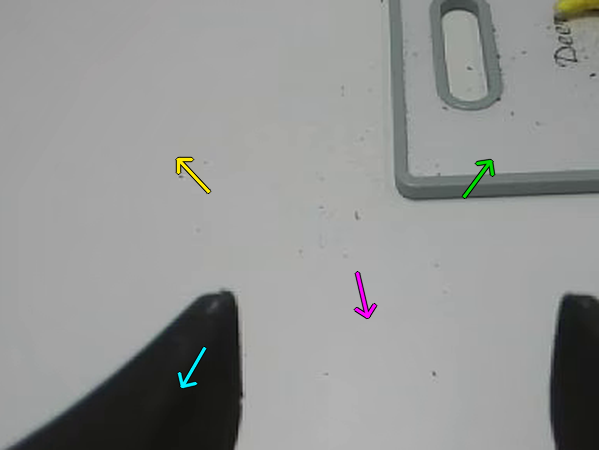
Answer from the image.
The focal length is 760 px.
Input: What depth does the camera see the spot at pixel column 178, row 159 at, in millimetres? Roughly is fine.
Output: Estimated at 451 mm.
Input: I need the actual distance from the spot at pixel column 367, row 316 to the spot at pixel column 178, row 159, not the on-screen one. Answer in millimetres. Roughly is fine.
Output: Straight line: 152 mm.
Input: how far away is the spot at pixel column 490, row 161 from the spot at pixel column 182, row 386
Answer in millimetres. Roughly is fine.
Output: The distance is about 334 mm.
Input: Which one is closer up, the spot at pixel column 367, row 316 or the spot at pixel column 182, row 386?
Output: Pretty sure it's the spot at pixel column 182, row 386.
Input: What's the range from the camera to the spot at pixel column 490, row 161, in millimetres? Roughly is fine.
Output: I'd estimate 414 mm.
